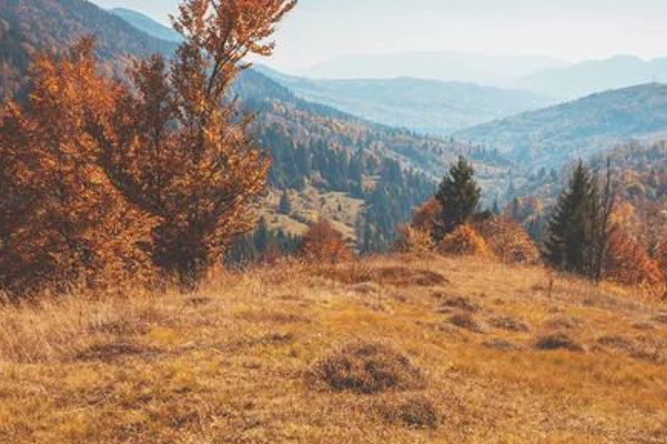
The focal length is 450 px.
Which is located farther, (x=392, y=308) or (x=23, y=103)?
(x=23, y=103)

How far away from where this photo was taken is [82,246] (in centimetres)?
1987

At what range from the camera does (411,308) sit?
1802cm

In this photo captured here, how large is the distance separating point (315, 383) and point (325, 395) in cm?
50

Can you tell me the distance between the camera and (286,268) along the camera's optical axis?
21.7 metres

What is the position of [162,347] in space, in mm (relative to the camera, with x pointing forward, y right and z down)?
(9922, -3596, 2663)

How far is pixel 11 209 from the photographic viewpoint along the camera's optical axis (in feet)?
72.6

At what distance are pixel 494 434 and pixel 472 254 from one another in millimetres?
34159

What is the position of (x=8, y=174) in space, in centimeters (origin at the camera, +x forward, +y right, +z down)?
(2097, -1428, -213)

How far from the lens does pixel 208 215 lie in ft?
59.4

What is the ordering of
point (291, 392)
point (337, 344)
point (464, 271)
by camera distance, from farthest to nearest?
point (464, 271)
point (337, 344)
point (291, 392)

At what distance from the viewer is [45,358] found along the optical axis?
9.18 meters

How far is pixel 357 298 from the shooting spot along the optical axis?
17461 millimetres

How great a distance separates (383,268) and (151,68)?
575 inches

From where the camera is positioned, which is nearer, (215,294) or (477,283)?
(215,294)

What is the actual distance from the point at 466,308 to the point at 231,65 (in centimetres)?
1400

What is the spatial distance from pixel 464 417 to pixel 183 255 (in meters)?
13.8

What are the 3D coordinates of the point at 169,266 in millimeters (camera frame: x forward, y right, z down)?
(19509, -6798, 1854)

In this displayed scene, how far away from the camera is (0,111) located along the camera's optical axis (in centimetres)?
2198

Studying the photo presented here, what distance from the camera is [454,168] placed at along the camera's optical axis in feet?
195

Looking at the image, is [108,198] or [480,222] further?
[480,222]

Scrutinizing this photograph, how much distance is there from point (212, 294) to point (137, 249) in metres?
5.74

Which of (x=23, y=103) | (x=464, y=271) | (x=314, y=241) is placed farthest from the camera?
(x=314, y=241)
